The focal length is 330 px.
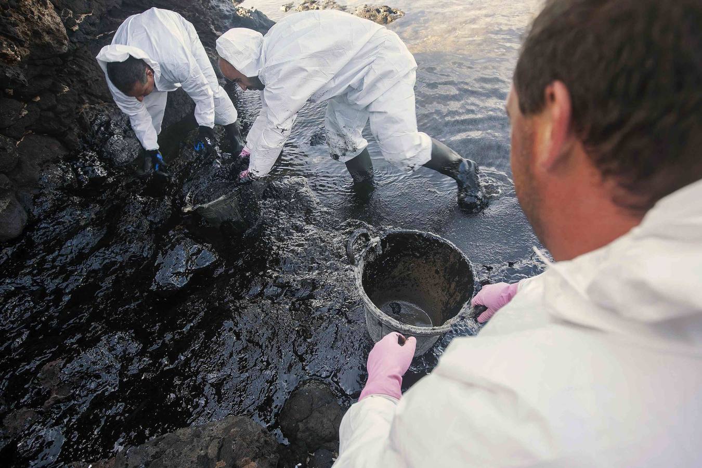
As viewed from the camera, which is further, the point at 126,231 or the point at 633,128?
the point at 126,231

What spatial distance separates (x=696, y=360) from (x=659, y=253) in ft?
0.61

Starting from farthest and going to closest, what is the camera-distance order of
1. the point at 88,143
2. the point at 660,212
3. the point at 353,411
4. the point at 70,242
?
the point at 88,143 > the point at 70,242 > the point at 353,411 > the point at 660,212

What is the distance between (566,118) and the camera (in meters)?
0.64

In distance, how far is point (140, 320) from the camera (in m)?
2.57

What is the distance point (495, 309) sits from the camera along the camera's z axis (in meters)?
2.06

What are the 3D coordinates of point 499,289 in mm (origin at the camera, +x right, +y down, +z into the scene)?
(905, 338, 2018)

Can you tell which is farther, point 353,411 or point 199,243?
point 199,243

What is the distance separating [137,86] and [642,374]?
4380 millimetres

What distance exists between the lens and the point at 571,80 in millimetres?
617

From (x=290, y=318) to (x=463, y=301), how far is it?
4.28 ft

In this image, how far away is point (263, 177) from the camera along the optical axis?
134 inches

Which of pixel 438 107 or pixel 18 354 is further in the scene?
pixel 438 107

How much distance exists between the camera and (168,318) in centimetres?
258

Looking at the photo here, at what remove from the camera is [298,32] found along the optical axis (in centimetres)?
285

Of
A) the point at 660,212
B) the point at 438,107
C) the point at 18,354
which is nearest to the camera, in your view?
the point at 660,212

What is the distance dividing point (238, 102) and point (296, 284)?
453 cm

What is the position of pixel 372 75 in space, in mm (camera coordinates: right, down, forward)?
(195, -1432, 2992)

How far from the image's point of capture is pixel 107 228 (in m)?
3.27

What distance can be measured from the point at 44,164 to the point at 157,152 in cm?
107

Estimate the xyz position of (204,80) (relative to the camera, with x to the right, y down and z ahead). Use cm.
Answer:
(-180, -188, 405)

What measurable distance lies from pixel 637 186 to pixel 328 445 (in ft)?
6.43

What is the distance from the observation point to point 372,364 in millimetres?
1720
